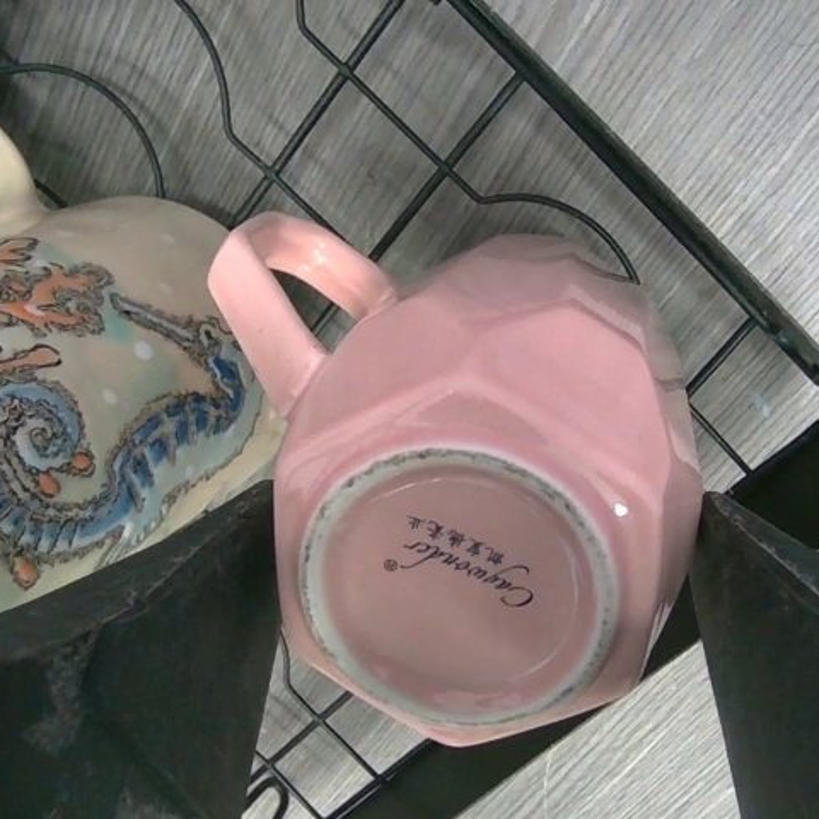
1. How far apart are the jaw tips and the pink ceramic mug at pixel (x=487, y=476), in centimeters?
4.4 centimeters
